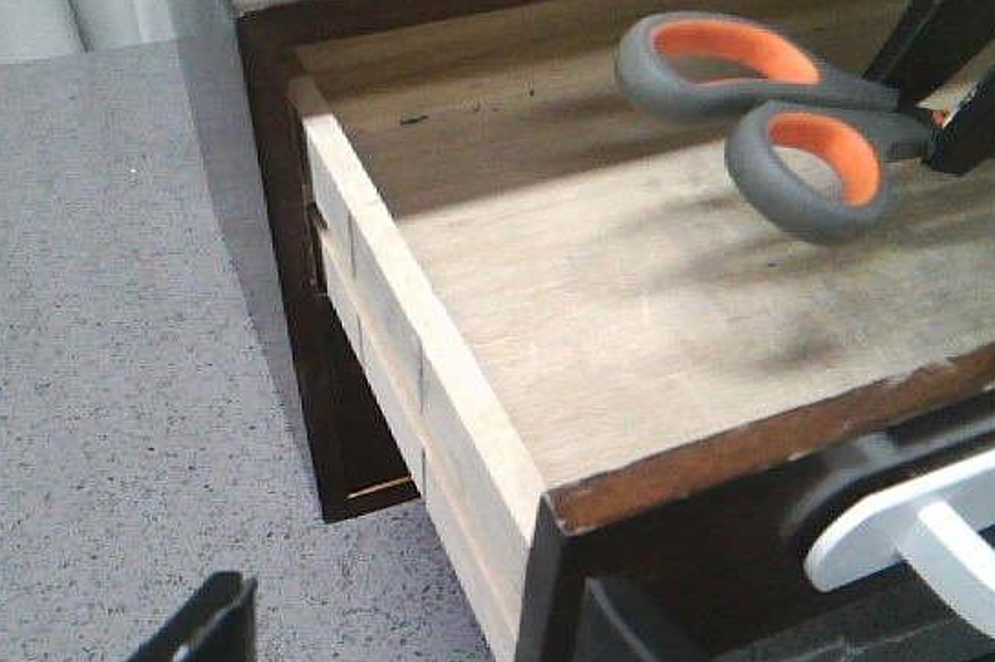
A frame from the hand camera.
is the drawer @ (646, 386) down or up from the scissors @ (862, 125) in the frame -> Down.
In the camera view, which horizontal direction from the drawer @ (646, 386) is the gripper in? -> Left.
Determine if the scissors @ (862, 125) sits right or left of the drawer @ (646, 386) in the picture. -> Right.
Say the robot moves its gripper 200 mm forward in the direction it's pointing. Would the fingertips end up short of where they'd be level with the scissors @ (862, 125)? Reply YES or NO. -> NO.
